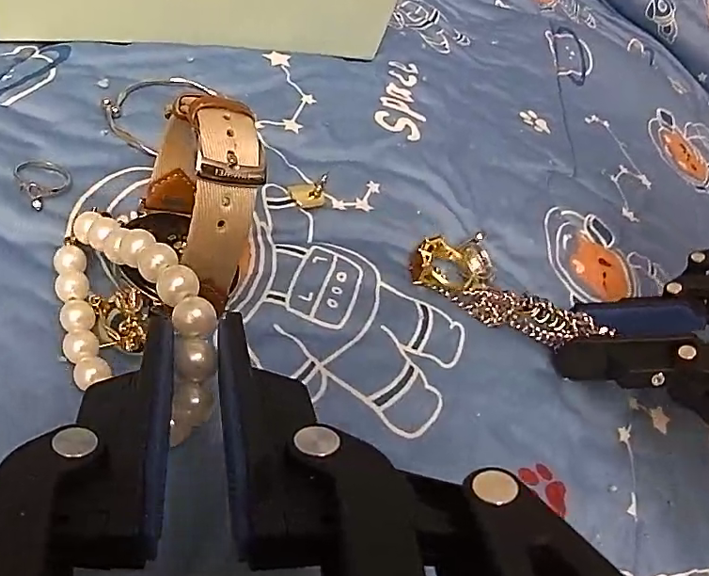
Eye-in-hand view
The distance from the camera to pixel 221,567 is 12.0 cm.
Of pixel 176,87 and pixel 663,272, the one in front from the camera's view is pixel 176,87.
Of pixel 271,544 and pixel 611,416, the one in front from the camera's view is pixel 271,544.
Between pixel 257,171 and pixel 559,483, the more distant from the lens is pixel 559,483.
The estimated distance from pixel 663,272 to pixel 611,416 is 12.8 cm.
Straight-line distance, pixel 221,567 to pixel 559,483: 10.9 cm.
